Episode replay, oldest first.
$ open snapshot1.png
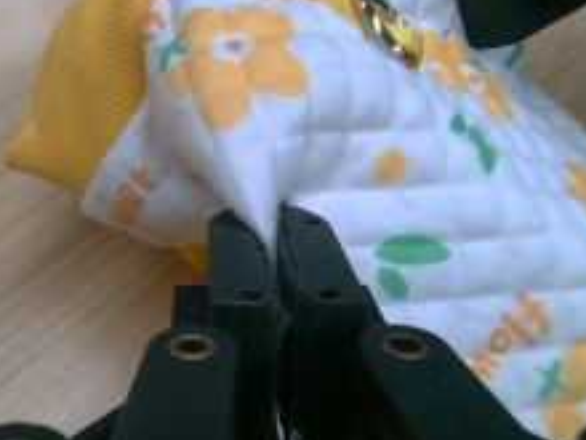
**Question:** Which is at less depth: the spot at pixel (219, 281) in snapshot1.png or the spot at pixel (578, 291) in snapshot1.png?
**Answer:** the spot at pixel (219, 281) in snapshot1.png

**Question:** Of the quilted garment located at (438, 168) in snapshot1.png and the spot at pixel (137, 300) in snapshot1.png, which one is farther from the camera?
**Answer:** the spot at pixel (137, 300) in snapshot1.png

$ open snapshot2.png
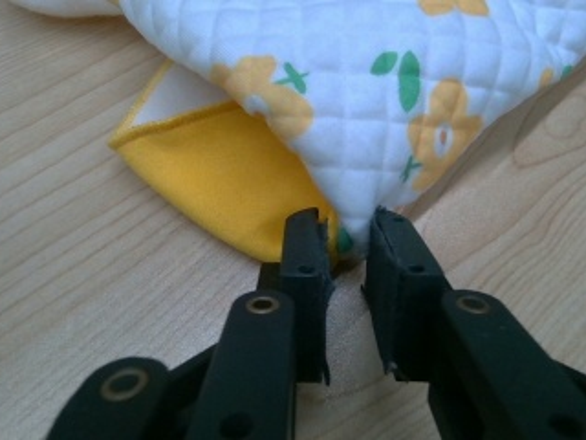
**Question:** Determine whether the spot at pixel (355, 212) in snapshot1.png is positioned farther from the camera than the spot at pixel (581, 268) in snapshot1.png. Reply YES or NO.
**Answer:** NO

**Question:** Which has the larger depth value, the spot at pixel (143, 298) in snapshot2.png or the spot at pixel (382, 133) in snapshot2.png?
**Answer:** the spot at pixel (143, 298) in snapshot2.png

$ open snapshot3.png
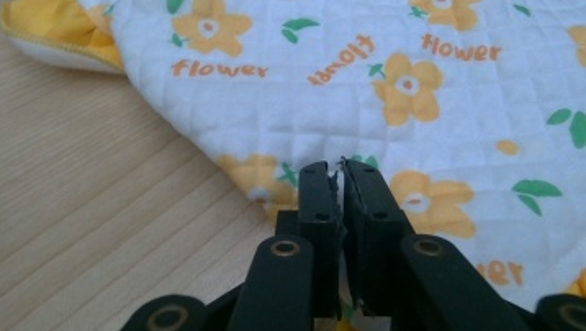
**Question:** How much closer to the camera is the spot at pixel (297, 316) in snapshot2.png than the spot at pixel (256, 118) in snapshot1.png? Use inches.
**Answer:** 0.8 in

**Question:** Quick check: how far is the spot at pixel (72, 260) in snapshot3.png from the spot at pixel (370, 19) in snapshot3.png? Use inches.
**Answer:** 5.1 in

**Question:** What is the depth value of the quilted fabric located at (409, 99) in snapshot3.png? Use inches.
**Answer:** 4.3 in

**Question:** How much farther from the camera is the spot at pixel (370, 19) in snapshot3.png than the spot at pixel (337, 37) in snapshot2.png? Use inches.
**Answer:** 1.9 in

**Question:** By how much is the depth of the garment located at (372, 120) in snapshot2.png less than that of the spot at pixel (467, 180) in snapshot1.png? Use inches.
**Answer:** 1.1 in

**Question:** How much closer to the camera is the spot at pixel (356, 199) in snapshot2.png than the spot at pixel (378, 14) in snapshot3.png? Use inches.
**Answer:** 1.8 in

